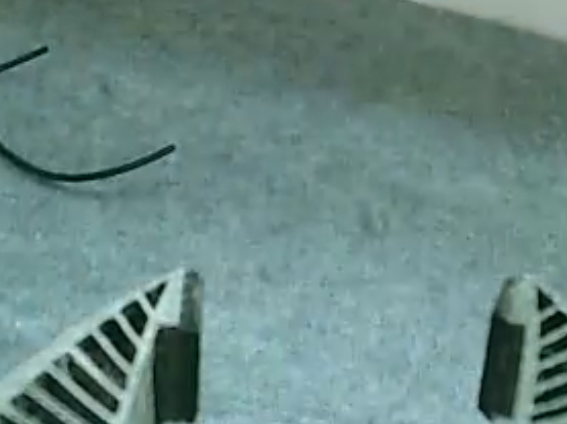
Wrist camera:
The camera sees pixel (132,97) at a depth of 18.1 inches.
From the lens, pixel (101,58) is about 18.3 inches away.
Straight-line distance, pixel (416,257) to pixel (23,271): 7.4 inches.
